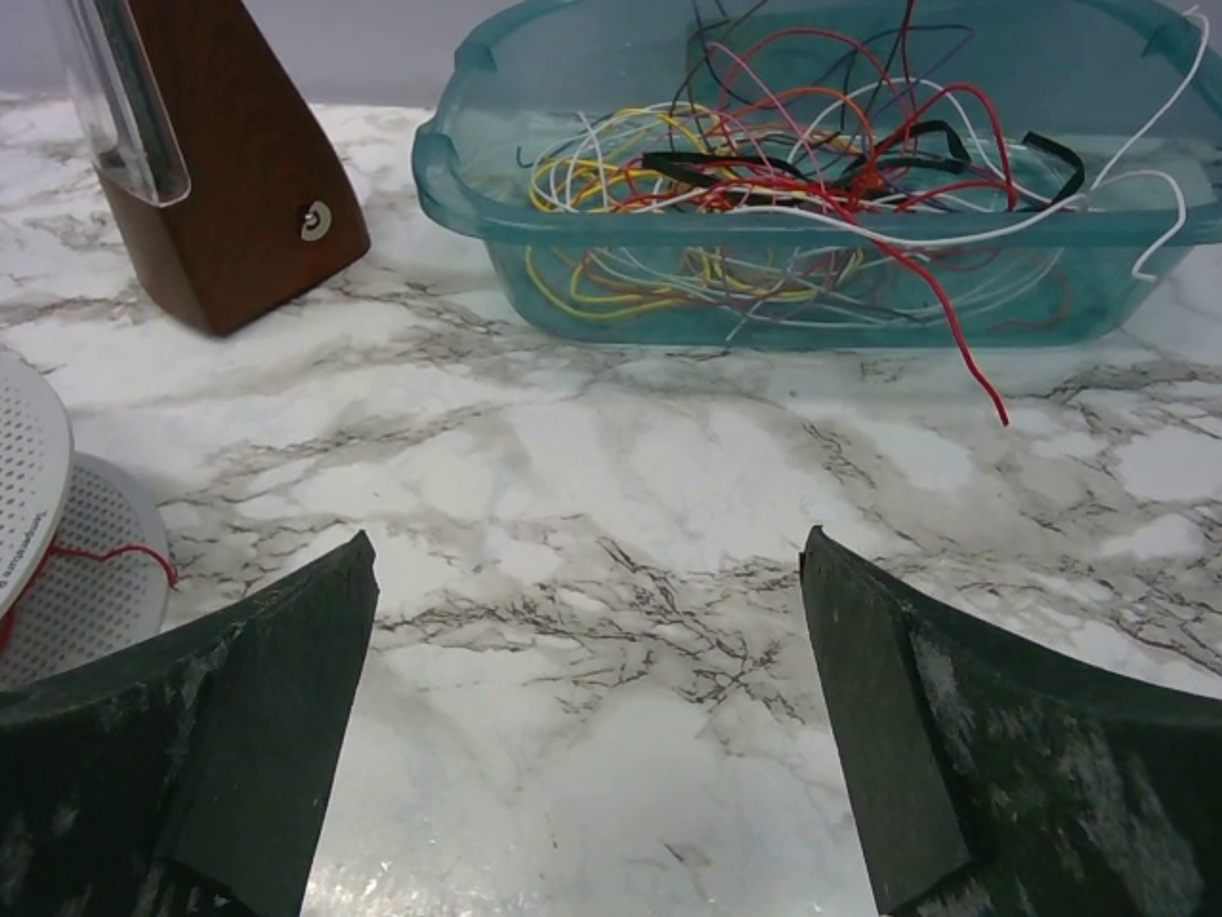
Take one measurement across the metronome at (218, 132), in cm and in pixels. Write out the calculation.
Real size ≈ 10.6 cm
Endpoints: (101, 183), (300, 98)
Apparent size = √((300 - 101)² + (183 - 98)²) = 216 px
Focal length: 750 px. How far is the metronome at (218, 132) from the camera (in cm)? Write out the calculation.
Depth = focal length × real size / apparent size = 750 × 10.6 / 216 = 36.8 cm
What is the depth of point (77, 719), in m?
0.07
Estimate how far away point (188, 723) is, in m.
0.09
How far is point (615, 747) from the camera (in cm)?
24.0
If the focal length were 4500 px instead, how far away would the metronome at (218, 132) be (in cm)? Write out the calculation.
Depth = focal length × real size / apparent size = 4500 × 10.6 / 216 = 220.8 cm
